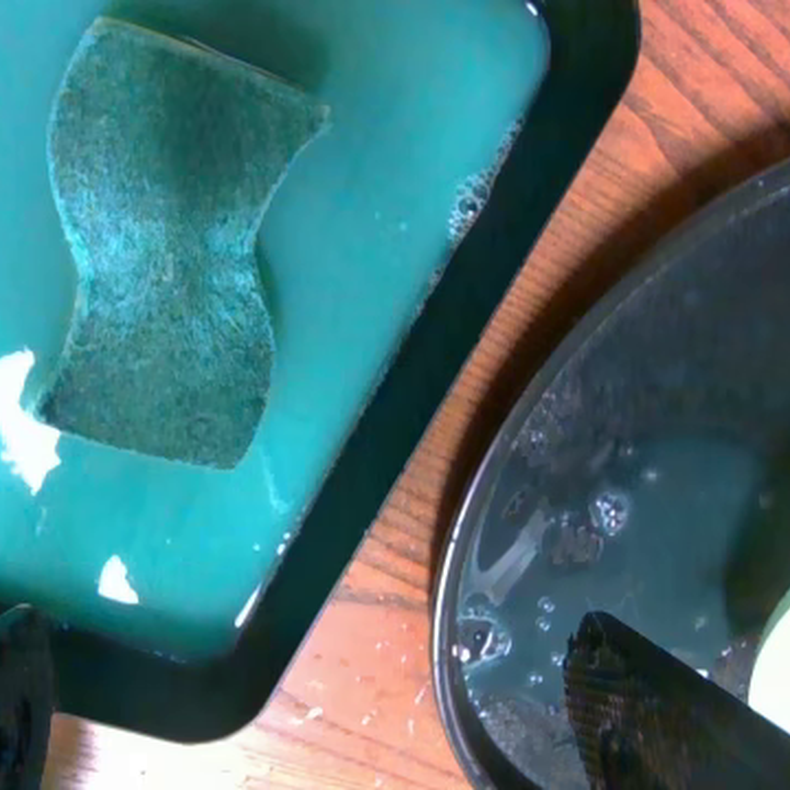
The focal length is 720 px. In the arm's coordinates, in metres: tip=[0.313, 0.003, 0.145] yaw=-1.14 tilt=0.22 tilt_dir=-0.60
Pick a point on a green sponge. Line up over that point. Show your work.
Green sponge: at (165, 242)
Spot straight below the gripper: (226, 368)
Error right in the picture ≈ -0.015 m
Error up in the picture ≈ 0.037 m
Picture right, in the arm's axes = (cos(yaw), sin(yaw)) = (cos(-1.14), sin(-1.14)) = (0.418, -0.909)
Picture up, in the arm's axes = (-sin(yaw), cos(yaw)) = (0.909, 0.418)
Move = error right × picture right + error up × picture up = -0.015 × (0.418, -0.909) + 0.037 × (0.909, 0.418) = (0.027, 0.029) m
Goal = tip + move = (0.313, 0.003) + (0.027, 0.029) = (0.340, 0.032) m
Distance to move = √(0.027² + 0.029²) = 0.040 m
Lined up to begin with (within 0.02 m)? 0.040 ≥ 0.02, so no
